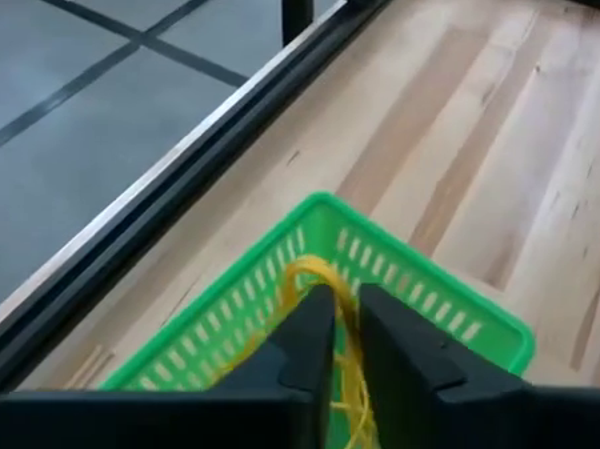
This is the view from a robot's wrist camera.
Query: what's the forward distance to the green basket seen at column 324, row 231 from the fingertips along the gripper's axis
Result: about 0.101 meters
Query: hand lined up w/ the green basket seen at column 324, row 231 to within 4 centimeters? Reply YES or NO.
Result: YES
